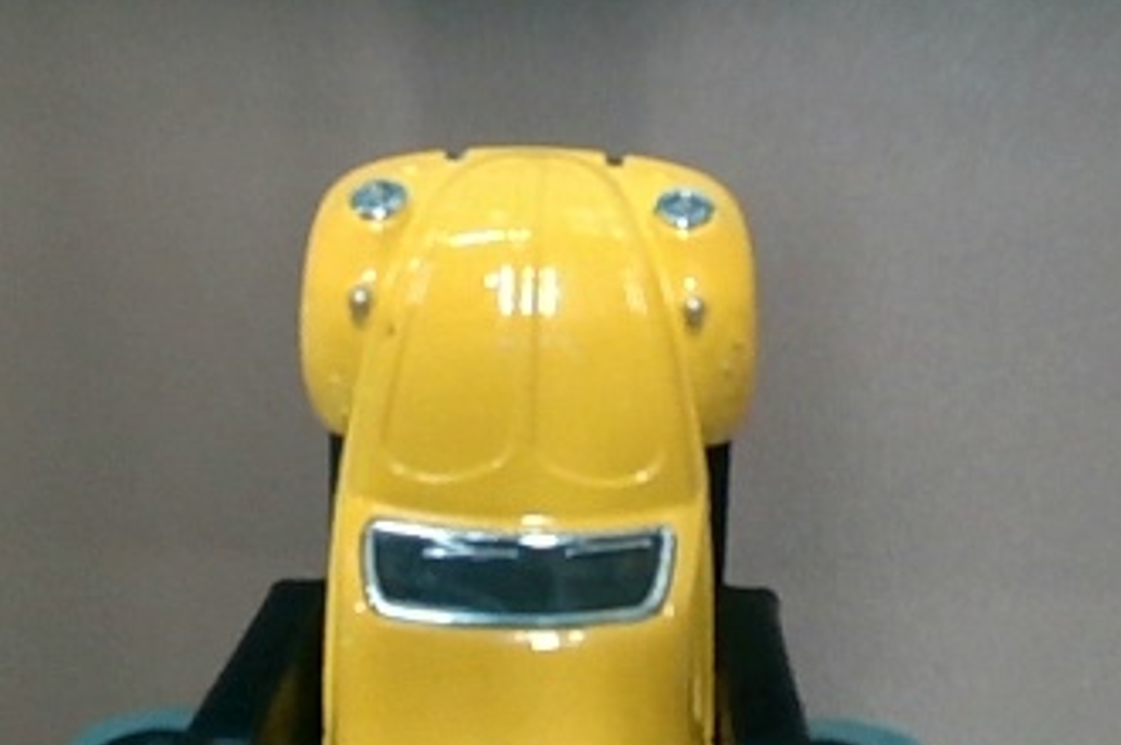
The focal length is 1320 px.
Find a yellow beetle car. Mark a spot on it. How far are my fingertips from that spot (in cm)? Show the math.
Where the fingertips would meet: pixel (520, 707), depth ≈ 16.4 cm
Yellow beetle car: pixel (530, 323), depth ≈ 13.7 cm
Forward = object depth - fingertip depth = 13.7 - 16.4 = -2.7 cm
Right of the fingertips ≈ 0.3 cm
Down from the fingertips ≈ -5.1 cm
Straight-line distance = √(forward² + right² + down²) = √((-2.7)² + 0.3² + (-5.1)²) = 5.8 cm
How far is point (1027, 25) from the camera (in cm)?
27.0
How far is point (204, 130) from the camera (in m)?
0.288
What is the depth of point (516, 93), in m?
0.281
